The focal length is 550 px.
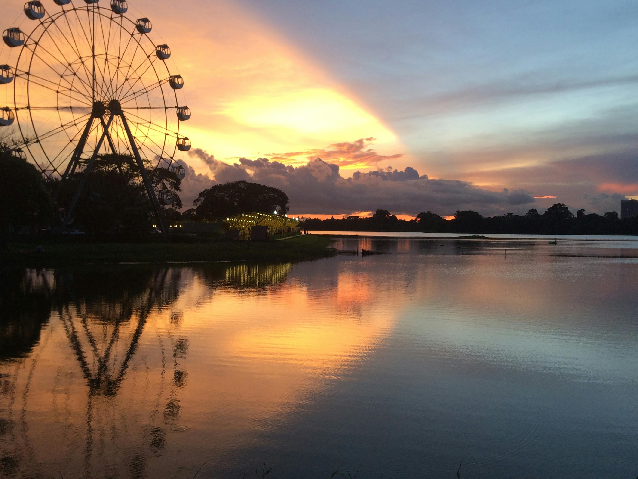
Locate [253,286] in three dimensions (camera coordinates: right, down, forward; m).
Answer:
(-2.99, 2.18, 25.40)

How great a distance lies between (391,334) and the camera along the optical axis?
1446cm

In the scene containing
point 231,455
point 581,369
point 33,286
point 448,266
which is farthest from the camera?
point 448,266

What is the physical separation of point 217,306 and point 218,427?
11265 millimetres

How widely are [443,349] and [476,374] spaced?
219 centimetres

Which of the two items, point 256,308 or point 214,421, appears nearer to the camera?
point 214,421

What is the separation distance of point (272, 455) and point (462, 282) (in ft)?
81.5

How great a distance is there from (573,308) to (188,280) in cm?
1705

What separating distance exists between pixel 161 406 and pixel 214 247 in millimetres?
40094

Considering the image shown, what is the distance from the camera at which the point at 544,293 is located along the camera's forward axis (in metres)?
25.1

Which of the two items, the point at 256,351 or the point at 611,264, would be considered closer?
the point at 256,351

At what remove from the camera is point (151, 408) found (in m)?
7.86

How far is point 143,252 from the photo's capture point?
39376mm

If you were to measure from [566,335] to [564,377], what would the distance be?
4.96 meters

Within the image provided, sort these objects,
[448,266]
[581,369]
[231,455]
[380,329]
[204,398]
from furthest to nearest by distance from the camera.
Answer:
[448,266], [380,329], [581,369], [204,398], [231,455]

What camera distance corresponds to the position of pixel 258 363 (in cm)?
1089

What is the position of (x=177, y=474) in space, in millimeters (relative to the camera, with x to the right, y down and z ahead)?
(-1480, 2458, 5819)

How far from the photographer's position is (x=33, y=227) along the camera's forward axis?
40.6m

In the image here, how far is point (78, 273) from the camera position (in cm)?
2825

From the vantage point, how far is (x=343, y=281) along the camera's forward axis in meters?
30.0

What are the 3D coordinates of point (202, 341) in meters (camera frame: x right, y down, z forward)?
(-2.70, 2.35, 12.80)

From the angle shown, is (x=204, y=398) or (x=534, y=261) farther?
(x=534, y=261)

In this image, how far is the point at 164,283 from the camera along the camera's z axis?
82.4 feet
